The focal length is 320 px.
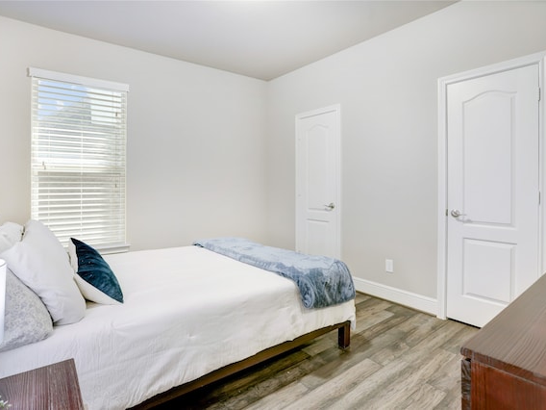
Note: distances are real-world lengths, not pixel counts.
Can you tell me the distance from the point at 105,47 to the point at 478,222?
13.0 ft

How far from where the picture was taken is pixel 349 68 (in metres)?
3.59

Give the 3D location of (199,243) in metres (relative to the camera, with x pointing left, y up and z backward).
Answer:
(0.73, -0.37, -3.15)

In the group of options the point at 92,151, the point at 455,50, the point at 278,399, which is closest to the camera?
the point at 278,399

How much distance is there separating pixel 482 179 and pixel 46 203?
3945mm

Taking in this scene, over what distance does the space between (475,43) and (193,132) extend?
299 cm

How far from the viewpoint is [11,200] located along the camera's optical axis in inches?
115

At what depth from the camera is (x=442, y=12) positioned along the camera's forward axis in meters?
2.82

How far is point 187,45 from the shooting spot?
346 centimetres

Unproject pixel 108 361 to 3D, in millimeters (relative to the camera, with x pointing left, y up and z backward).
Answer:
(703, -665, -1348)

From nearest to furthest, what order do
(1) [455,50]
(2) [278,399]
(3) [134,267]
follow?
(2) [278,399]
(3) [134,267]
(1) [455,50]

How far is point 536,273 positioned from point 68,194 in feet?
13.5

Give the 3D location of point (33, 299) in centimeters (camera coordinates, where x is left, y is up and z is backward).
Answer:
(96, -38, -125)

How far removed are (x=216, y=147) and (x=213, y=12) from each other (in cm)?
172

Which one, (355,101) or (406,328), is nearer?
(406,328)

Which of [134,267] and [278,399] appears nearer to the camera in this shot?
[278,399]

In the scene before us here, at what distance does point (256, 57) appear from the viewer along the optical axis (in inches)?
150

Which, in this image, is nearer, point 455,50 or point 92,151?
point 455,50

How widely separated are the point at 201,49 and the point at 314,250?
2712 millimetres

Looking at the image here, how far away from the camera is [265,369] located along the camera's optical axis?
81.0 inches

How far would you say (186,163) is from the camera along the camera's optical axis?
3953mm

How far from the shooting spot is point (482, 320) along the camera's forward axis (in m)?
2.68

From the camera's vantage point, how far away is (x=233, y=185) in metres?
4.39
